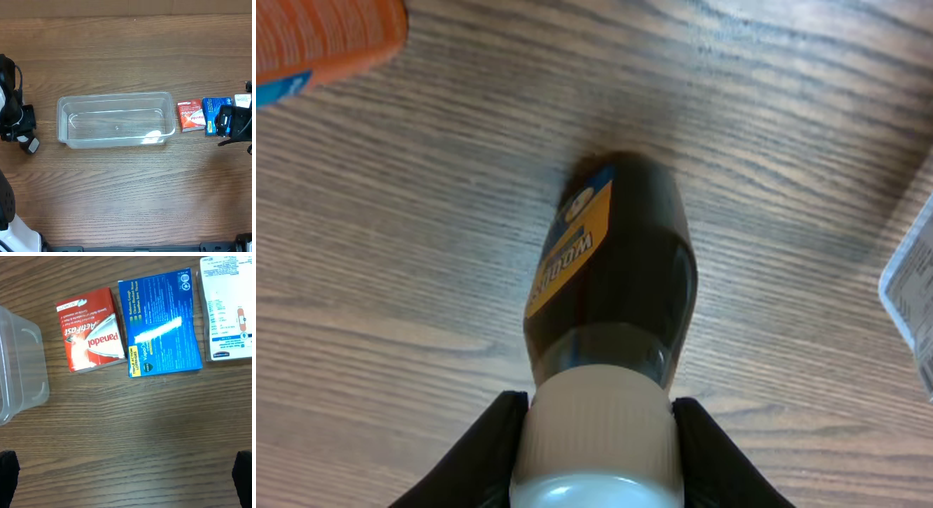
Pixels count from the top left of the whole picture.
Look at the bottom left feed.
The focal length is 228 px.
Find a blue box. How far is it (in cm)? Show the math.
Location: (157, 324)
Edge pixels: (154, 275), (166, 373)
Size in the image = sqrt((166 - 154)**2 + (373 - 275)**2) = 99 px
Actual size ~ 11.1 cm
Depth = focal length * actual size / size in the image = 228 * 11.1 / 99 = 25.6 cm
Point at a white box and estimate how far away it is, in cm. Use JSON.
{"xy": [245, 307], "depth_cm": 22.8}
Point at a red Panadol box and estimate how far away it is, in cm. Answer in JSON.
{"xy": [92, 338], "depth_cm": 26.8}
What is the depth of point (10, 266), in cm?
32.0
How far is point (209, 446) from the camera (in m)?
0.275
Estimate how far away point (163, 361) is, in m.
0.252
